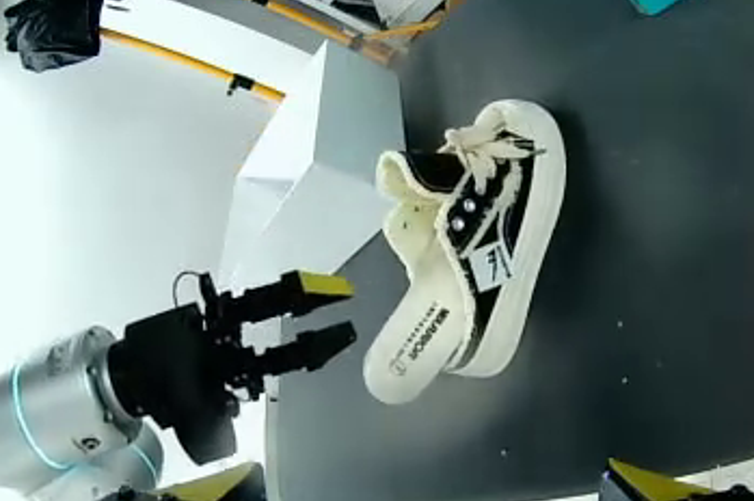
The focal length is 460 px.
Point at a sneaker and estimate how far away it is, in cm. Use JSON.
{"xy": [472, 219], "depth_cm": 33.5}
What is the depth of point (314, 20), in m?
1.746
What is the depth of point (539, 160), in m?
0.363
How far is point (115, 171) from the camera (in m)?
1.361
